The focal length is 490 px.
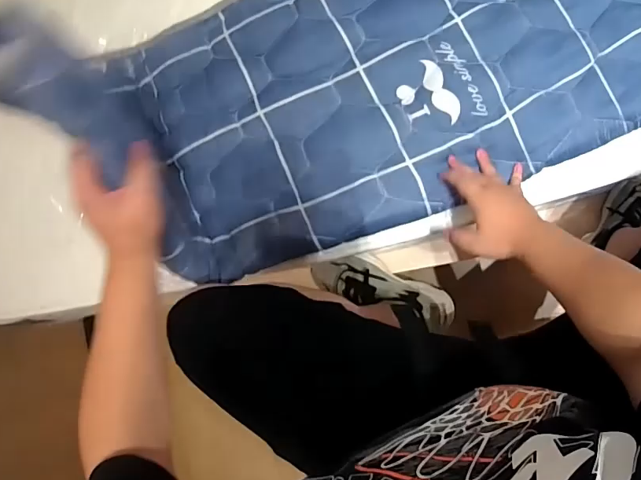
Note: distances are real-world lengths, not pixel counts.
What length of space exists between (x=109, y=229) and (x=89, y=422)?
0.179m

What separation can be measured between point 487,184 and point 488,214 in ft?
0.166

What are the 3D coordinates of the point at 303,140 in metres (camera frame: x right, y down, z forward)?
(-0.022, -0.136, 0.654)

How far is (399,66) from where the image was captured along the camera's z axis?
621 mm

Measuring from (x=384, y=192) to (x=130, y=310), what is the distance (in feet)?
1.190

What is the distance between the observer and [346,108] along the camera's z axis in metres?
0.646

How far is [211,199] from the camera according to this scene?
684 mm

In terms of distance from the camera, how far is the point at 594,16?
55.1cm

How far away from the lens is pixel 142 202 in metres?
0.405

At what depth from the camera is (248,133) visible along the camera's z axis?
67.0cm

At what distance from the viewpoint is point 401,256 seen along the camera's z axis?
0.898 m

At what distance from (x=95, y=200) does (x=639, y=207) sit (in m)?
0.838

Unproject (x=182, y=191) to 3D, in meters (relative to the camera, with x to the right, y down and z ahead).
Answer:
(-0.203, -0.071, 0.691)

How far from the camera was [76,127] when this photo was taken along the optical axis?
35.1cm

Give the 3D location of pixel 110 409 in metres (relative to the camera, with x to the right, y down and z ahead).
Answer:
(-0.180, 0.155, 0.383)

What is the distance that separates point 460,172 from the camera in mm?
570
